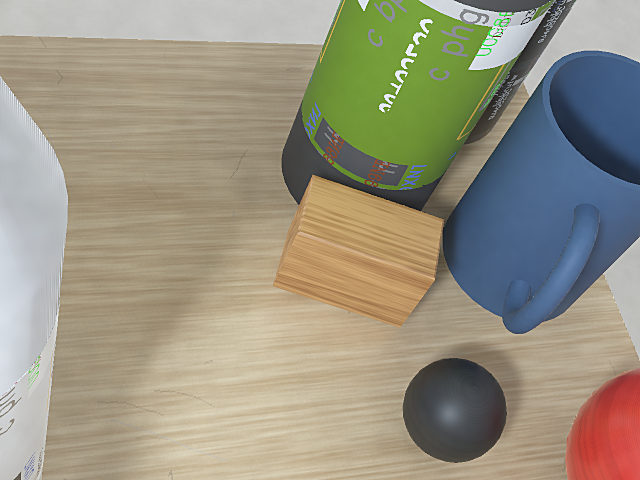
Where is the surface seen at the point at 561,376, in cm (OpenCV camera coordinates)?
(11.3, 6.4, 44.8)

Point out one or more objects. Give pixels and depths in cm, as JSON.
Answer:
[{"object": "block", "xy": [359, 252], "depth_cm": 39.8}]

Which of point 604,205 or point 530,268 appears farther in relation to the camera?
point 530,268

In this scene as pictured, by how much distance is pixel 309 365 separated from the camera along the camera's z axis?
1.362 ft

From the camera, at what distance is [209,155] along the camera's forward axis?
0.462 metres

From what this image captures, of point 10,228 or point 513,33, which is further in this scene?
point 513,33

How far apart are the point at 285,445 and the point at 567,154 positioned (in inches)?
6.40

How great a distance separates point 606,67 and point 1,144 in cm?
30.6

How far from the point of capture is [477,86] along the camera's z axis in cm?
37.7

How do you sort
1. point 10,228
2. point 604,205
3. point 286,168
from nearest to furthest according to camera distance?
point 10,228 → point 604,205 → point 286,168

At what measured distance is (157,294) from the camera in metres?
0.414

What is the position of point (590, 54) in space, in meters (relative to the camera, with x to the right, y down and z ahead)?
(0.115, -0.079, 0.408)

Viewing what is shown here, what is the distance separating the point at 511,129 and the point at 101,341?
0.196 m

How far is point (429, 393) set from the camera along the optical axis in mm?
383

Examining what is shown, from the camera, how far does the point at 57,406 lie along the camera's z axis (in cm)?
37.5

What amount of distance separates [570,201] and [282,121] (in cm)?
16.3

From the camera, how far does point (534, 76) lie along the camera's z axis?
5.313ft

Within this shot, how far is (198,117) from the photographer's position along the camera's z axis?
0.473m
